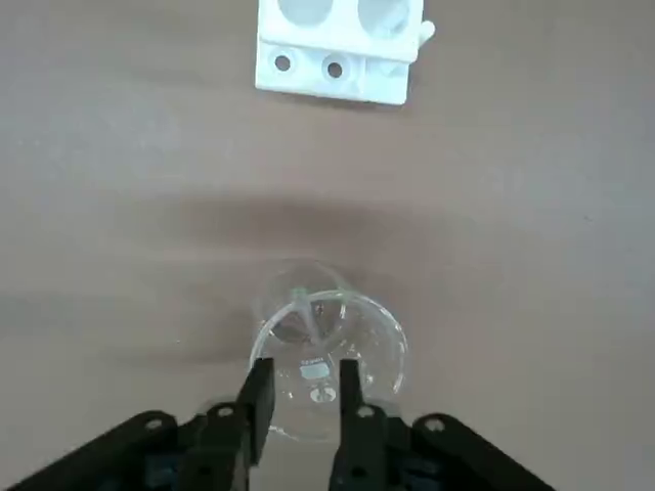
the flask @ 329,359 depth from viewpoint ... 28.1 cm
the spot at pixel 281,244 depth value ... 27.4 cm
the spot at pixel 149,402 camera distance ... 27.4 cm
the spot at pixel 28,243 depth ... 24.2 cm
